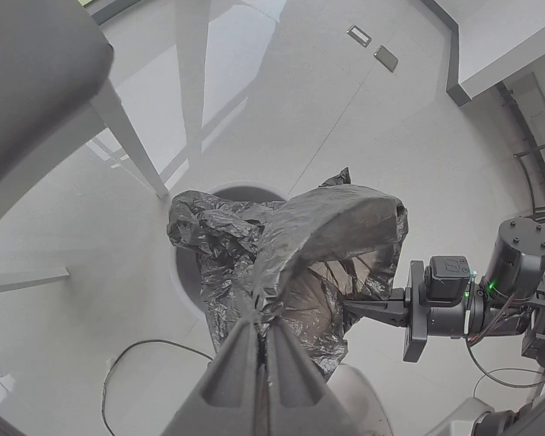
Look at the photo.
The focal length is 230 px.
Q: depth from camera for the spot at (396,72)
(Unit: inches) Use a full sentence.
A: The spot at (396,72) sits 34.6in from the camera.
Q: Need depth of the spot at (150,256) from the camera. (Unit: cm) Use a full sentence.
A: The estimated depth of the spot at (150,256) from the camera is 49.6cm.
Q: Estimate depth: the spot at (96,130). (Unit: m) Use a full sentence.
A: The spot at (96,130) has a depth from the camera of 0.179m.
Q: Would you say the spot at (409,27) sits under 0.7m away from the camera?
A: nope
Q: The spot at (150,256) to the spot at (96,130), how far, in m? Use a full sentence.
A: The vector from the spot at (150,256) to the spot at (96,130) has a length of 0.383m.
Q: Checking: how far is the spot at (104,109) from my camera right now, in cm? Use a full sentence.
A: The spot at (104,109) has a depth from the camera of 16.4cm.
